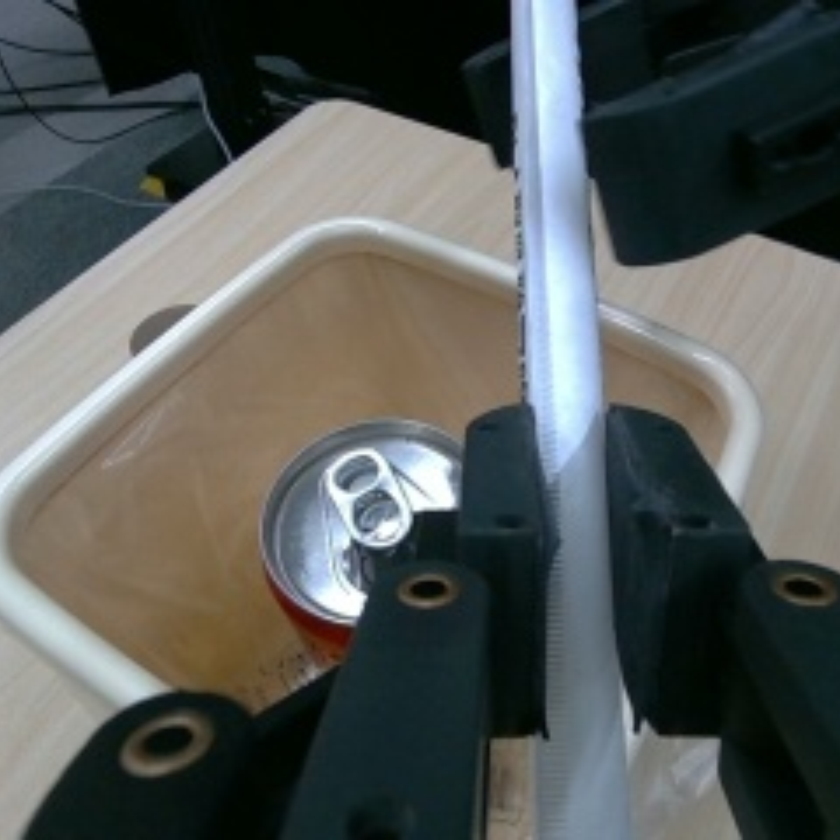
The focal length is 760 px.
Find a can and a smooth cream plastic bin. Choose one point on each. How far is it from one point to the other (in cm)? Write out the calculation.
Can: at (372, 474), depth ~ 18.2 cm
Smooth cream plastic bin: at (358, 330), depth ~ 27.1 cm
Difference across the image ~ 5.0 cm
Depth difference = 27.1 - 18.2 = 8.9 cm
Distance = sqrt(difference across the image**2 + depth difference**2) = sqrt(5.0**2 + 8.9**2) = 10.2 cm
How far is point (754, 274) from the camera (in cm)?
46.3
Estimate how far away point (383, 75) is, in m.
1.395
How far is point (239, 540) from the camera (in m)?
0.264
